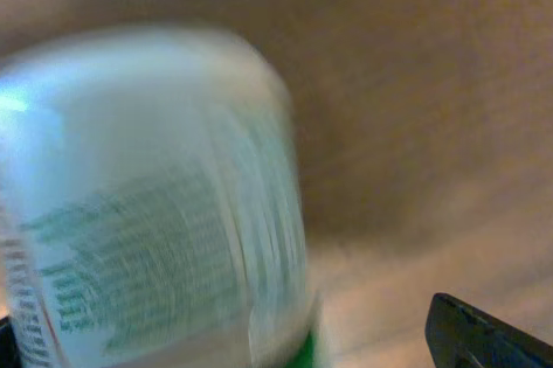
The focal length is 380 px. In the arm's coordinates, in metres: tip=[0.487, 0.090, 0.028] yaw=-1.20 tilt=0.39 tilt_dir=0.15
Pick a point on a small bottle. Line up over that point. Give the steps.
Small bottle: pixel (73, 153)
Spot straight below the gripper: (217, 293)
Error right in the image ≈ -0.035 m
Error up in the image ≈ 0.045 m
Image right, in the arm's axes = (cos(yaw), sin(yaw)) = (cos(-1.20), sin(-1.20)) = (0.362, -0.932)
Image up, in the arm's axes = (-sin(yaw), cos(yaw)) = (0.932, 0.362)
Move = error right × image right + error up × image up = -0.035 × (0.362, -0.932) + 0.045 × (0.932, 0.362) = (0.029, 0.049) m
Goal = tip + move = (0.487, 0.090) + (0.029, 0.049) = (0.516, 0.139) m
Distance to move = √(0.029² + 0.049²) = 0.057 m
Lined up to begin with (within 0.02 m)? 0.057 ≥ 0.02, so no
